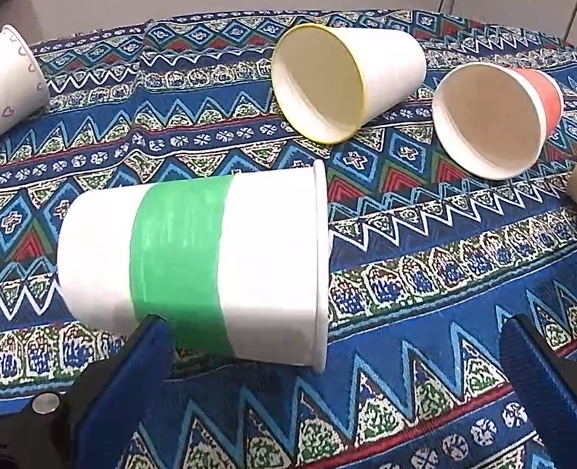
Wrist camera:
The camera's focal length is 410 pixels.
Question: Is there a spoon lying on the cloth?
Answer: No, no spoon is visible

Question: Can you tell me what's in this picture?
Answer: Several decorated paper cups lie on their sides on a colourful patterned cloth, with dark gripper fingers at the lower edges.

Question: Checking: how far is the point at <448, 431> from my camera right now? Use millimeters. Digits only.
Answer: 139

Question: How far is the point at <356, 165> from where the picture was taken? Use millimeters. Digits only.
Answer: 237

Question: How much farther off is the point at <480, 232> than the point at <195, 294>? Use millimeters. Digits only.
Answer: 90

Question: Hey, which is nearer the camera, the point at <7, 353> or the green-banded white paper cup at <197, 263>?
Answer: green-banded white paper cup at <197, 263>

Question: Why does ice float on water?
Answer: Ice is less dense than liquid water, so it floats.

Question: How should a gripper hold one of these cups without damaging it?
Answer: Gently, without squeezing hard

